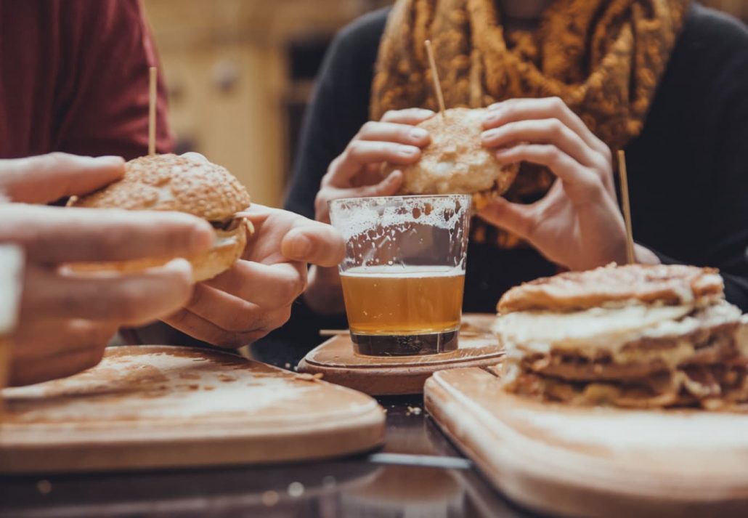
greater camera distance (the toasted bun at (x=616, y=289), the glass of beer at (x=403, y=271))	The glass of beer.
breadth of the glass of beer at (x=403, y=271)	8 centimeters.
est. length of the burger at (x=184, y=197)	10 centimeters.
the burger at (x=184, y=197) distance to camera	61 centimeters.
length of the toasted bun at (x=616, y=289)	12 centimeters.
